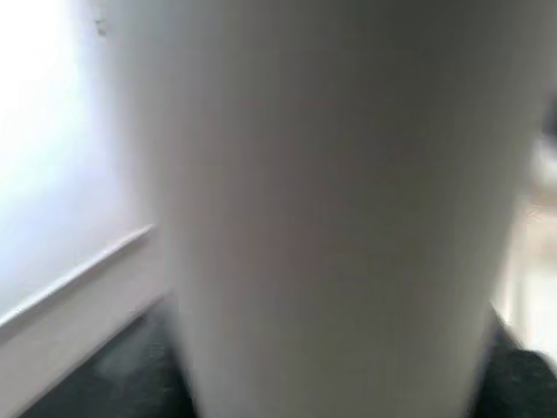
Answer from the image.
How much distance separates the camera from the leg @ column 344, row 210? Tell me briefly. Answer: It's 4.7 centimeters away.
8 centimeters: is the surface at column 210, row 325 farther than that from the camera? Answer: no
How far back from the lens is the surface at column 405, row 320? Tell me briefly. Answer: Its depth is about 5.4 centimeters.
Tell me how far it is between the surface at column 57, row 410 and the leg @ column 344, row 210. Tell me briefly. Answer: It's about 4.8 centimeters.
